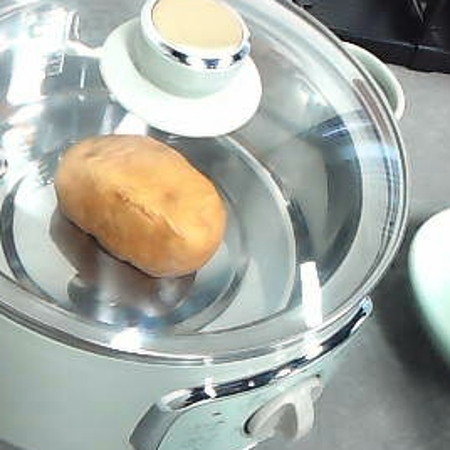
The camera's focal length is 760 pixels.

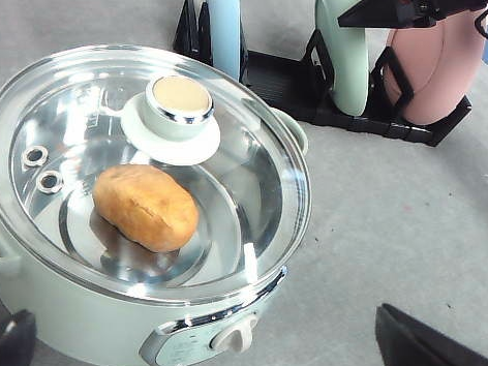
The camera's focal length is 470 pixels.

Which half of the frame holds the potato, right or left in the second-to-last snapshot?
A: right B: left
B: left
